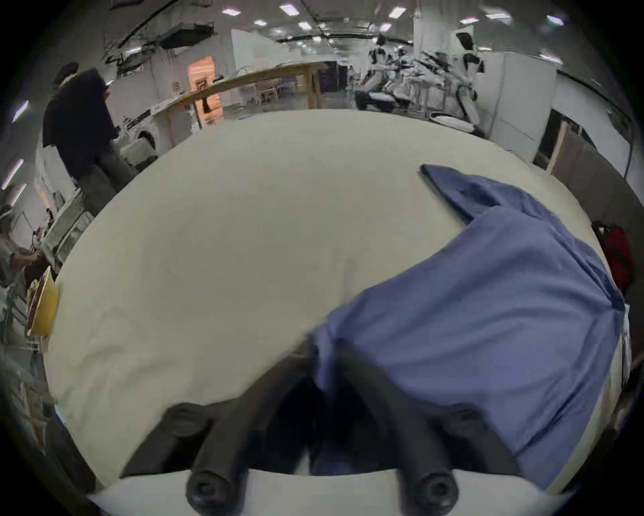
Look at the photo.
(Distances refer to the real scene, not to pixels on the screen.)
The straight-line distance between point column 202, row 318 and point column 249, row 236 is 9 cm.
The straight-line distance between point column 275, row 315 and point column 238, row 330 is 3 cm.
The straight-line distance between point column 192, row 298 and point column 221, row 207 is 13 cm.
